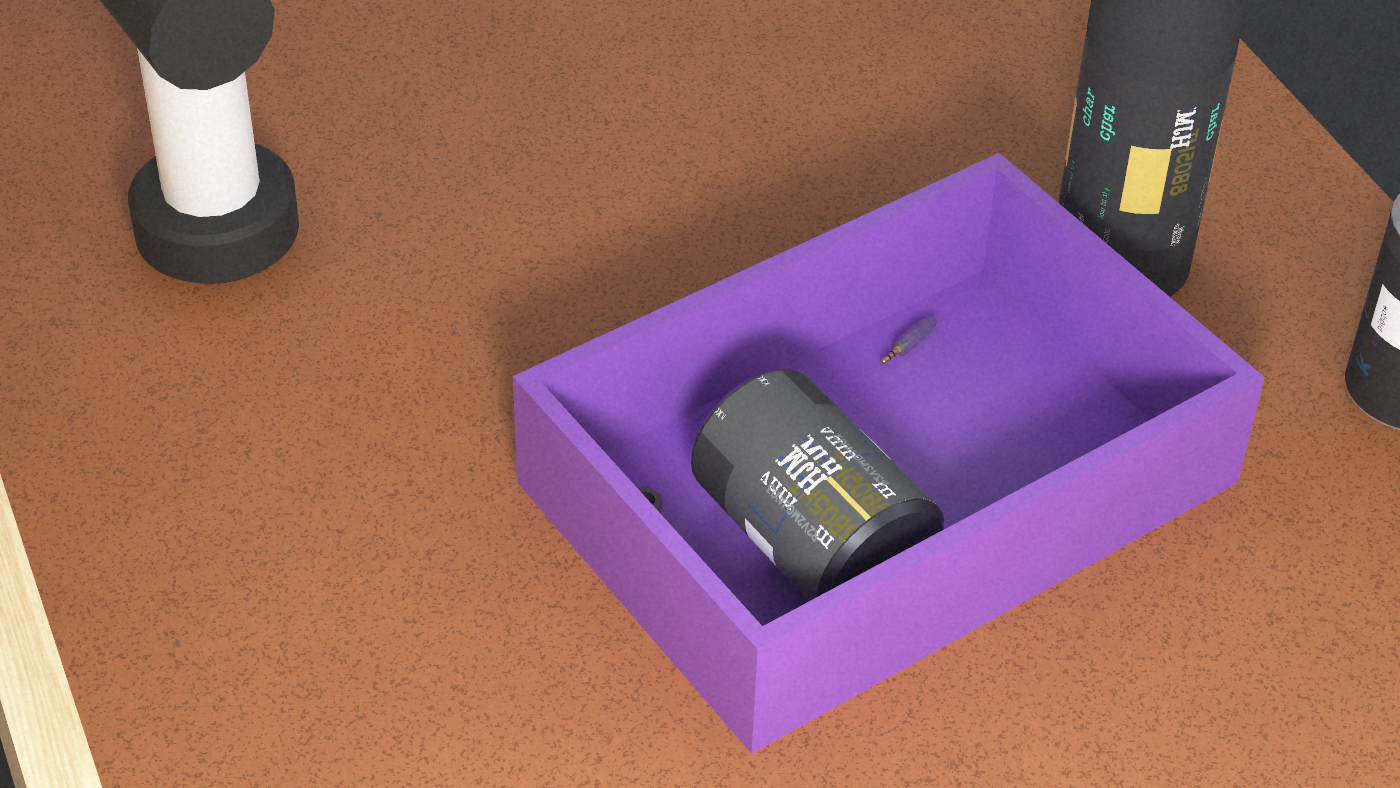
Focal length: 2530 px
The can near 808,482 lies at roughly 4 ft from the camera.
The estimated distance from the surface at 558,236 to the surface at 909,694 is 1 ft.
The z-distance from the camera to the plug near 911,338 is 4 ft.
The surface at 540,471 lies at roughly 4 ft from the camera.
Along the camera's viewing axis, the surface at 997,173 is 4 ft out.
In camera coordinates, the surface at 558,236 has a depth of 5 ft.
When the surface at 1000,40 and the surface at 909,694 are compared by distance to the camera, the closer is the surface at 909,694.
